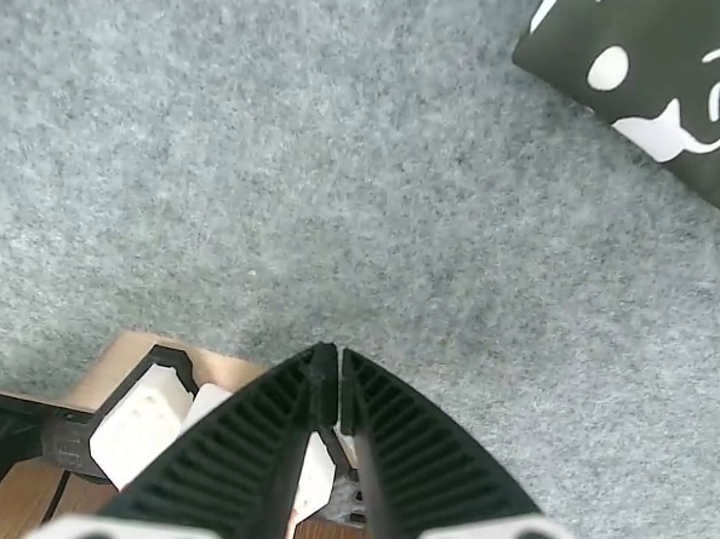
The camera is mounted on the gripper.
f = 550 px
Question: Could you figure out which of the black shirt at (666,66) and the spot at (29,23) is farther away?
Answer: spot at (29,23)

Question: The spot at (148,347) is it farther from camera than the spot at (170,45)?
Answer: yes

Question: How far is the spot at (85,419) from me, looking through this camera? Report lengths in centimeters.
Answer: 26.5

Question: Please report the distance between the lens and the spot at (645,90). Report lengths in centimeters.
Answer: 14.7

